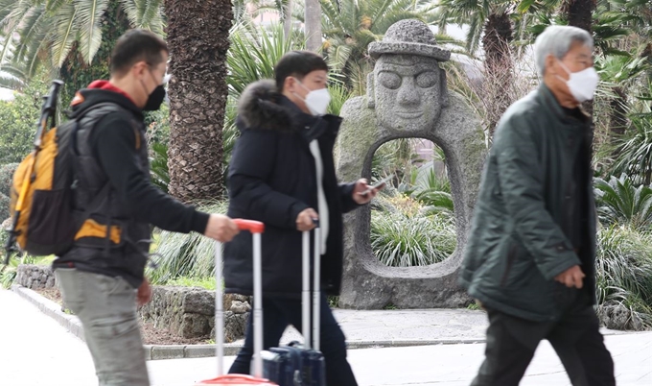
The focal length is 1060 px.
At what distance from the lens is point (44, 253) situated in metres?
4.00

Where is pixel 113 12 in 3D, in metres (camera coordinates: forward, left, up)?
(24.53, 4.90, 4.15)

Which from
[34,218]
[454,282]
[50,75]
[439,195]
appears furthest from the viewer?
[50,75]

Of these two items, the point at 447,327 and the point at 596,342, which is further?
the point at 447,327

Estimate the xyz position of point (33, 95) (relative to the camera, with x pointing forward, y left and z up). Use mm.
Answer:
(39562, 10903, 3623)

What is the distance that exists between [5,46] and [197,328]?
17304 millimetres

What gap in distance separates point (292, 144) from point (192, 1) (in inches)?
361

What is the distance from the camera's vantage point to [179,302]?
988 centimetres

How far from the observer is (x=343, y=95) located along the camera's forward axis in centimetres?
1698

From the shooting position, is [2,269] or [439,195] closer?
[439,195]

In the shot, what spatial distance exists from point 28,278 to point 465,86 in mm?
10004

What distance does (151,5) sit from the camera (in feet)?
68.8

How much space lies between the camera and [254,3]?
29.6 m

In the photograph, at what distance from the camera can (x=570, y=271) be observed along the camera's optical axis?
12.9ft

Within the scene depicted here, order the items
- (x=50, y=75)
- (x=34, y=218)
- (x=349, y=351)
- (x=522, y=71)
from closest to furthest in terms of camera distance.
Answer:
(x=34, y=218), (x=349, y=351), (x=522, y=71), (x=50, y=75)

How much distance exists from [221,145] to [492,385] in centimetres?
1014

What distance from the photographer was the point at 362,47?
3447 cm

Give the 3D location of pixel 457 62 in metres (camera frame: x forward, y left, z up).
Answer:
(30.06, -3.73, 3.67)

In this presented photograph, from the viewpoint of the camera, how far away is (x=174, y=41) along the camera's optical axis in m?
13.8

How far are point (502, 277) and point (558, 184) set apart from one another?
17.0 inches

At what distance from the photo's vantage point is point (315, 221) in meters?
4.66

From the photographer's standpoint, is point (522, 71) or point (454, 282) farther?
point (522, 71)

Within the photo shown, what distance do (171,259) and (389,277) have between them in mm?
2633
